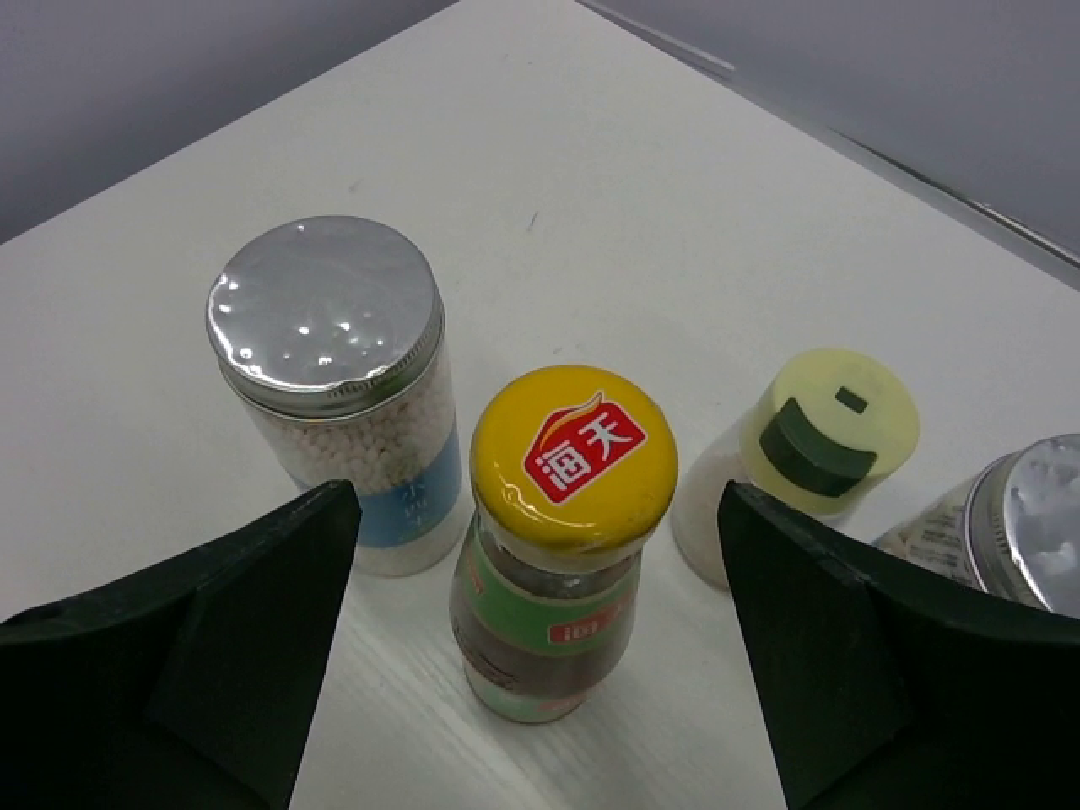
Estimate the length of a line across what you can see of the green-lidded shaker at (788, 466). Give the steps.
True span ≈ 4.4 cm
Opposite edges: (741, 419), (839, 516)
Apparent span = √((839 - 741)² + (516 - 419)²) = 138 px
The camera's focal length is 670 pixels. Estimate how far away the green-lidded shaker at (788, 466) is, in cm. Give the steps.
Depth = focal length × true span / apparent span = 670 × 4.4 / 138 = 21.4 cm
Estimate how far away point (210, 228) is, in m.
0.37
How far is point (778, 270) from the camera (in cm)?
37.2
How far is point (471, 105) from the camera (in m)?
0.43
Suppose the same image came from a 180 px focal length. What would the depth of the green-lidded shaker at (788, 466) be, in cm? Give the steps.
Depth = focal length × true span / apparent span = 180 × 4.4 / 138 = 5.7 cm
